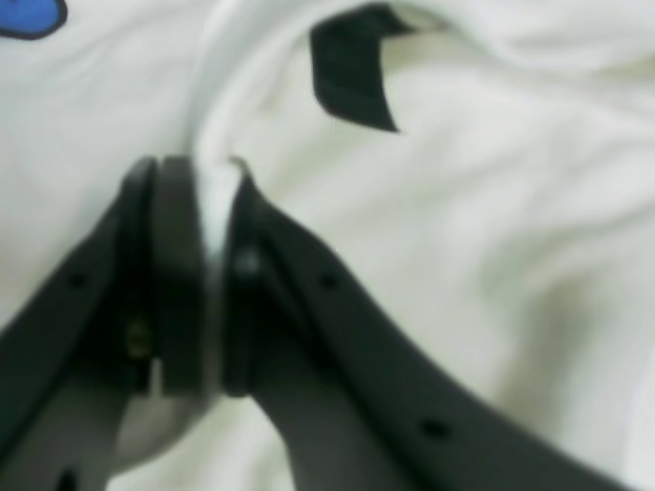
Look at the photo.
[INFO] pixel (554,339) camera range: 167 millimeters
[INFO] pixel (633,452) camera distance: 170 millimeters
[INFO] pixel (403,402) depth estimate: 65 millimeters
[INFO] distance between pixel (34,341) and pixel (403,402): 45 millimeters
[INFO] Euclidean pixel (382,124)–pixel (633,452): 109 millimeters
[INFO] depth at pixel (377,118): 162 millimeters
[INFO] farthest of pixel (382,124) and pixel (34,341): pixel (382,124)
